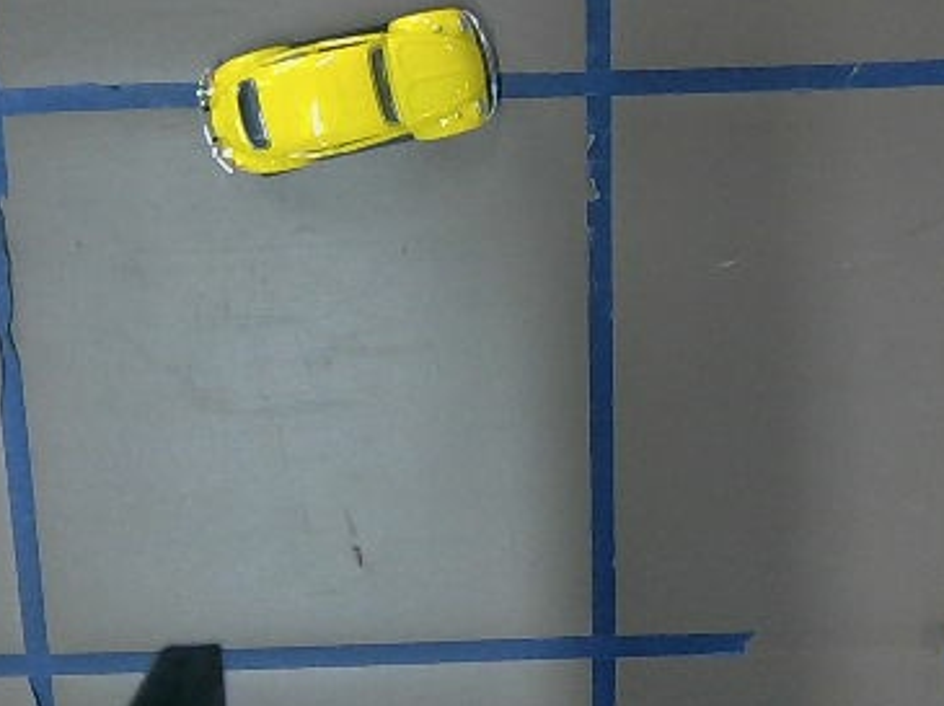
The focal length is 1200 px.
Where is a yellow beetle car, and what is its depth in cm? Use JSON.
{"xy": [288, 109], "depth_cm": 45.4}
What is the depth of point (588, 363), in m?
0.49
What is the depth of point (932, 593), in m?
0.51
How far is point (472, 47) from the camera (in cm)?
45.9
